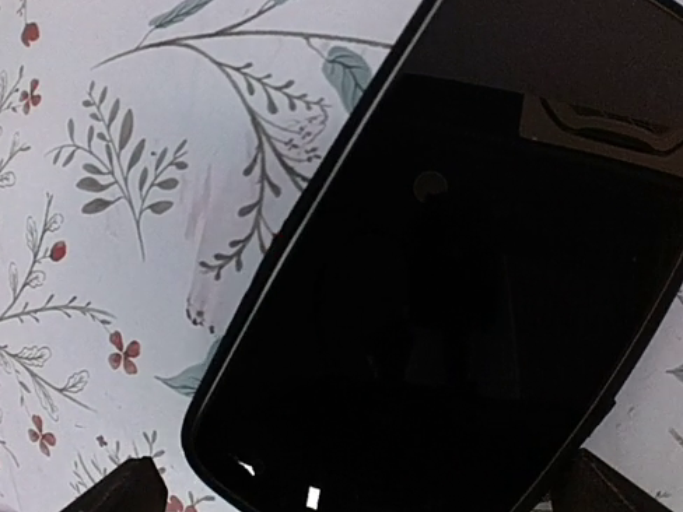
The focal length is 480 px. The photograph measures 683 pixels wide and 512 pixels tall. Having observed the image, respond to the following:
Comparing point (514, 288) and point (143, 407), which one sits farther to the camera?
point (143, 407)

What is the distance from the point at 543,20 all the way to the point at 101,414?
0.154 m

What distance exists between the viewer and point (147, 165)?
120 mm

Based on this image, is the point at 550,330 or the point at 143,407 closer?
the point at 550,330

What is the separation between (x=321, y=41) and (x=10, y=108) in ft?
0.379

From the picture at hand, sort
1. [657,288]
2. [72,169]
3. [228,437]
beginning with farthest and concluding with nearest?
[72,169] → [228,437] → [657,288]

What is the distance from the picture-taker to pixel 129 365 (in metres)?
0.122

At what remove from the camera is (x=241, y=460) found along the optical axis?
0.104 m

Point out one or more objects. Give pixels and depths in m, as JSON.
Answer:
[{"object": "black case", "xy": [473, 260], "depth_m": 0.089}]

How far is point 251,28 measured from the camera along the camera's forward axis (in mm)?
112

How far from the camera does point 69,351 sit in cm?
12.8

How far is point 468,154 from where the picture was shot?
3.48 inches

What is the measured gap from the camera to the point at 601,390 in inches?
3.30

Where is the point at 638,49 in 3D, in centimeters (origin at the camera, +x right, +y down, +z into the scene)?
(6.1, -4.2, 7.9)

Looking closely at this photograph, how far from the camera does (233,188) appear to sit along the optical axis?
11.3cm

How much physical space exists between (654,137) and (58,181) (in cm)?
15.8

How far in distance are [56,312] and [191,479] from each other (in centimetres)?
6.5

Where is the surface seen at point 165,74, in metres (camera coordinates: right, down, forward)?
(-0.048, -0.049, 0.118)
